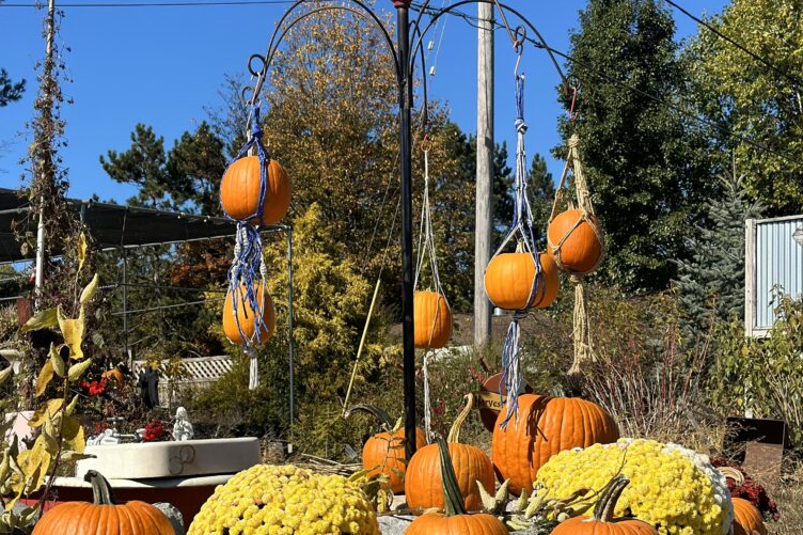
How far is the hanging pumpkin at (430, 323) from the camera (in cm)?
663.7
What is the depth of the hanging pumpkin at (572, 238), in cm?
554.3
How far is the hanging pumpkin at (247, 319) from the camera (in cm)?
557.0
